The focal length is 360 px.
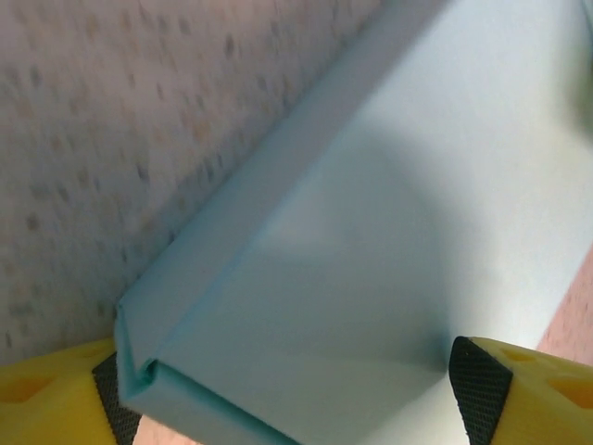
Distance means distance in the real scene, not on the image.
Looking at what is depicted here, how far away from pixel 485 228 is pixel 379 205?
0.136ft

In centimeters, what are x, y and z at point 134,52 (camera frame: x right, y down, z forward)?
(-3.9, -4.1, 8.6)

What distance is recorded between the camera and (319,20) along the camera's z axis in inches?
4.31

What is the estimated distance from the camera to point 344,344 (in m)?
0.083

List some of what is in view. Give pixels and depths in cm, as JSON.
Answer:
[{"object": "box", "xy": [370, 240], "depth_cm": 8.4}]

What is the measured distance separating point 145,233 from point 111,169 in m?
0.018

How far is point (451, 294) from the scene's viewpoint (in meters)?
0.100

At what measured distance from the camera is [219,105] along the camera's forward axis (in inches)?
3.84

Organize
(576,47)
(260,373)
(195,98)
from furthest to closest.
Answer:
(576,47) > (195,98) > (260,373)

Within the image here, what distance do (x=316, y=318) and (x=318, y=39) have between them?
8.3 cm

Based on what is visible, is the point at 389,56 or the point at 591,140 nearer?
the point at 389,56

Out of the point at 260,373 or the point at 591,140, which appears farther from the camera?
the point at 591,140

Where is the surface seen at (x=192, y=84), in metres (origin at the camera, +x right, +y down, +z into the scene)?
(-0.027, -0.036, 0.094)

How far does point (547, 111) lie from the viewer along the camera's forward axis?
0.115 m

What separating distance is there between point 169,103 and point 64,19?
2.7 cm

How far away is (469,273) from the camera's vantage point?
4.05 inches

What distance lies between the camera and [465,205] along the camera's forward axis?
0.325 ft

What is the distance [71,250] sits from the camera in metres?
0.085
